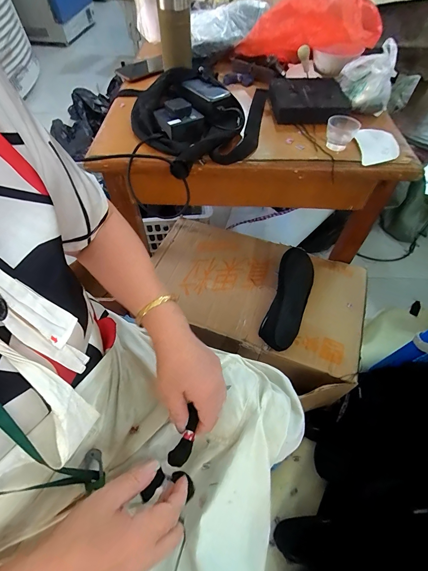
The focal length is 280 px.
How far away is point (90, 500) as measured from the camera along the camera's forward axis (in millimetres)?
268

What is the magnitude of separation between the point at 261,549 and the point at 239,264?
53.7 cm

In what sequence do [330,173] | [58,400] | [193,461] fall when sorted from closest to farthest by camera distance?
[58,400], [193,461], [330,173]

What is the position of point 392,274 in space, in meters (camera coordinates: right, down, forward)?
(0.684, -0.042, 1.072)

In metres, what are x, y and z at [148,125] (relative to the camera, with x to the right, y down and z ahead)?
(-0.127, -0.311, 0.543)

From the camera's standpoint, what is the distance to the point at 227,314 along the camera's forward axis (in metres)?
0.670

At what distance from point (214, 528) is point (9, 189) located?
0.404 meters

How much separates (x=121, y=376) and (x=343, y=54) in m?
0.825

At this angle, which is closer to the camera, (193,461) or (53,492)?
(53,492)

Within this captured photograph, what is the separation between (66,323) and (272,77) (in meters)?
0.678

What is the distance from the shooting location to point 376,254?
3.617ft

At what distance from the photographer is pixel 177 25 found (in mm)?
599

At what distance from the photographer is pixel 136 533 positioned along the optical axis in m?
0.255

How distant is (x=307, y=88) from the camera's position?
0.571 meters

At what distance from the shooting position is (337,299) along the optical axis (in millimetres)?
676

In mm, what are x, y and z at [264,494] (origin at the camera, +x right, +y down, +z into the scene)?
(65, 268, 362)

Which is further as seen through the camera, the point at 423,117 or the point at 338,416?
the point at 423,117

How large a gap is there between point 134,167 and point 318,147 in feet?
1.141

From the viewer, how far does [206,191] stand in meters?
0.561

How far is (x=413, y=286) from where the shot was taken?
1.049 metres

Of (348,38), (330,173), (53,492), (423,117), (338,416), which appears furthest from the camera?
(423,117)

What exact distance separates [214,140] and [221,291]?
0.328 meters
